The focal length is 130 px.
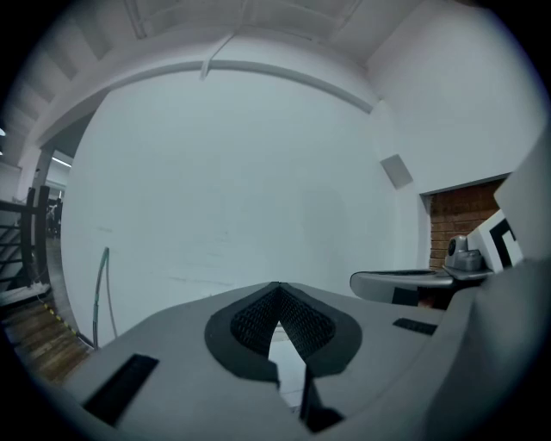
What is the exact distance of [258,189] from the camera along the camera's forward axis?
50.8 centimetres

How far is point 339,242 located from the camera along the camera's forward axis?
565 millimetres

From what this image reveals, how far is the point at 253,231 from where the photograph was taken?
49.1cm

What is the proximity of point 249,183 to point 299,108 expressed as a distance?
0.535 m

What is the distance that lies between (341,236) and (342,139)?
55.3 centimetres

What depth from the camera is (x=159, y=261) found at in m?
0.403

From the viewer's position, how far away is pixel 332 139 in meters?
0.617

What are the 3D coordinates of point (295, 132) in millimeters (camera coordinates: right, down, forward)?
(96, -432, 569)

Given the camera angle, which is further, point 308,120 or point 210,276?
point 308,120

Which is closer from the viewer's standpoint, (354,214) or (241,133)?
(241,133)

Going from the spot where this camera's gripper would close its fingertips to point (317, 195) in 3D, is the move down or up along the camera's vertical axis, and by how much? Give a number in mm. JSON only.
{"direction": "up", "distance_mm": 158}

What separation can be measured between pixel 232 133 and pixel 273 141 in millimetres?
187

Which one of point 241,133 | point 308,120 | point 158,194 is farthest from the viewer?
point 308,120

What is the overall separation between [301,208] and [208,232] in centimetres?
38.3

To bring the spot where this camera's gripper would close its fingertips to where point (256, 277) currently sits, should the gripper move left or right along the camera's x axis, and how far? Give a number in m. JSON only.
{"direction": "left", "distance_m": 0.083}

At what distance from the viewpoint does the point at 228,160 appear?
0.492m

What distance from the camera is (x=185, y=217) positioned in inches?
17.37

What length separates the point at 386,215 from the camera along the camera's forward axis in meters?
0.660

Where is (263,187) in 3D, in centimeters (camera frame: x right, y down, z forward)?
(-5.3, -12.9, 51.3)

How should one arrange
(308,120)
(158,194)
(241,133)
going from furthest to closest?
(308,120) > (241,133) > (158,194)

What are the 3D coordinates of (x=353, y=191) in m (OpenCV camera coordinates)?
(0.400, -0.144, 0.610)

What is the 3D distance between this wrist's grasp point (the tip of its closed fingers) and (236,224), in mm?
404

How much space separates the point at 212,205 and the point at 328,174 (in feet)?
1.760

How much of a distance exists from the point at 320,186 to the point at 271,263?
1.309ft

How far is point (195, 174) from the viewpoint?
0.459m

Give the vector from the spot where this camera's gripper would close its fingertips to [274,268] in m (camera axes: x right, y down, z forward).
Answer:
(-0.016, 0.140, 0.385)
